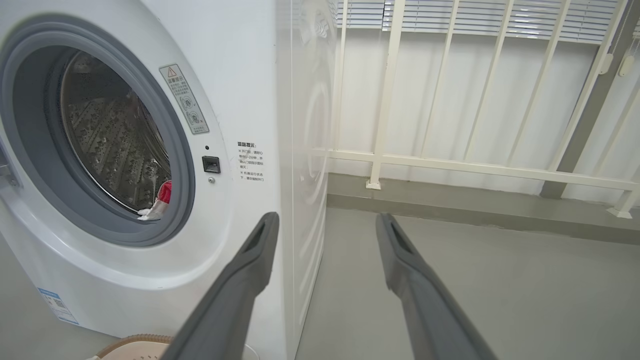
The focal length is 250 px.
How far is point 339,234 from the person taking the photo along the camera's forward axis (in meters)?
1.030

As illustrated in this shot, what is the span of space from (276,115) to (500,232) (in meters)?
1.231

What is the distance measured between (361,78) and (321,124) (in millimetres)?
812

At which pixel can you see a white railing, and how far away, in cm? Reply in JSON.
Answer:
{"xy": [450, 165], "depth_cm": 119.2}

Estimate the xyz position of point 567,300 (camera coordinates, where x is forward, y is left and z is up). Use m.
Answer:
(0.748, -0.800, -0.321)

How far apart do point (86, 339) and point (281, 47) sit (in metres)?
0.804

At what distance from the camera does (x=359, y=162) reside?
4.521ft

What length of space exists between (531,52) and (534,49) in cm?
1.6

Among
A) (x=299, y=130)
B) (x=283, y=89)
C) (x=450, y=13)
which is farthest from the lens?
(x=450, y=13)

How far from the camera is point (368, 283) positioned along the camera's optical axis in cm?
79.5

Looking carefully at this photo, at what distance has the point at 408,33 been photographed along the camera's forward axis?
1.111 meters

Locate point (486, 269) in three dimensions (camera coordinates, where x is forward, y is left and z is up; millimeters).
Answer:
(872, -605, -250)

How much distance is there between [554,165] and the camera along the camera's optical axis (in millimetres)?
1151

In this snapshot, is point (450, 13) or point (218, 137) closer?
point (218, 137)

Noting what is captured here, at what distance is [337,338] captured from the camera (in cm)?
62.0

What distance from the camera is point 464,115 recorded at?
1.197 meters

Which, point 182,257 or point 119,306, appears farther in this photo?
point 119,306

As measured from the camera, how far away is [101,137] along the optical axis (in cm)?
60.3
